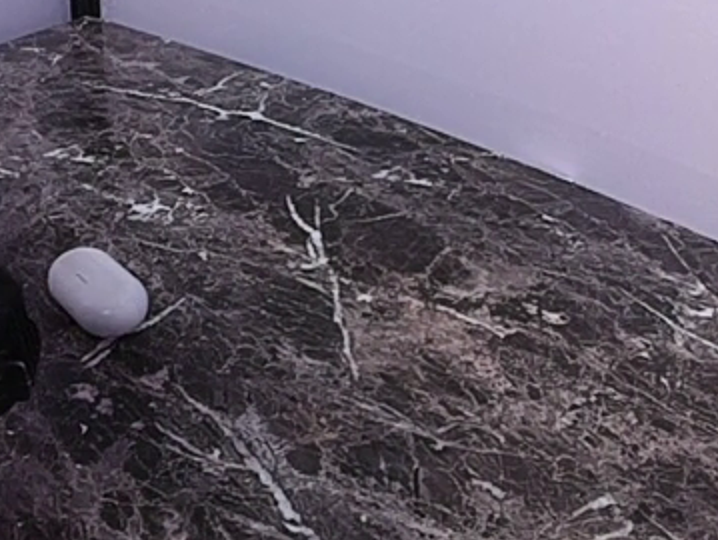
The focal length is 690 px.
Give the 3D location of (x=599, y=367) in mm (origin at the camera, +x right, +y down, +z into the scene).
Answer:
(129, 53, 352)

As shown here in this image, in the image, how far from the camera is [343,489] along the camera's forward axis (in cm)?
28.0

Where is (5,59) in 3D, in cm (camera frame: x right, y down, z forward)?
(-37.7, -21.8, 63.7)

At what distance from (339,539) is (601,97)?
39.9 centimetres

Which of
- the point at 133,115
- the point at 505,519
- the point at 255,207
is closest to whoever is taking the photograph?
the point at 505,519

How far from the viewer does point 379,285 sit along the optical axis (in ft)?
1.29

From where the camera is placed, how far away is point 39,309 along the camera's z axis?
1.146 ft

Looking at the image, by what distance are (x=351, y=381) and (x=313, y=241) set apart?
0.12 metres

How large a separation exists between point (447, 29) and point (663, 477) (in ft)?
1.33

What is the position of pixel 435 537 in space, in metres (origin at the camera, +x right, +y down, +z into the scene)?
(0.030, 0.109, 0.264)

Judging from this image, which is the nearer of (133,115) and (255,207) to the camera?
(255,207)

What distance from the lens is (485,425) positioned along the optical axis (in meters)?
0.32

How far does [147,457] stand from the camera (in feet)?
0.93

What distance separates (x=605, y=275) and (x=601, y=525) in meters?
0.19

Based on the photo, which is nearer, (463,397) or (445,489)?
(445,489)

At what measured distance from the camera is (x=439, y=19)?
1.814 feet

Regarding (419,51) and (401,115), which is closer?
(419,51)

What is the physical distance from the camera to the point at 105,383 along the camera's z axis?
12.36 inches

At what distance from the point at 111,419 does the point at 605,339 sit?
0.871 feet

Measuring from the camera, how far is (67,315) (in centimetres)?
34.8

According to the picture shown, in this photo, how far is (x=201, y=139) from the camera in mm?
518

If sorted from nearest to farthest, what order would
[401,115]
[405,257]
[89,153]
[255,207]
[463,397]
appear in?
[463,397] → [405,257] → [255,207] → [89,153] → [401,115]

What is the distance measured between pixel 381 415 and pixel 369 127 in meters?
0.31
